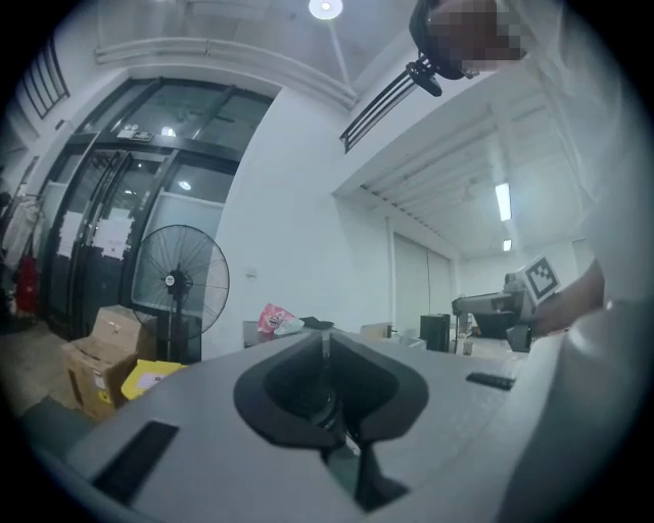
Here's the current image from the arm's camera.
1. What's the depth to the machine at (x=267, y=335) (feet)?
2.5 ft
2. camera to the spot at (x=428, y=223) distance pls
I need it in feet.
9.8 ft
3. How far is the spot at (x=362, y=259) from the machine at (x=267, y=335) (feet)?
5.3 ft
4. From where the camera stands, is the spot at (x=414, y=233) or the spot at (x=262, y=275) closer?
the spot at (x=262, y=275)
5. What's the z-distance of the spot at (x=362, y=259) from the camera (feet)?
6.9 ft
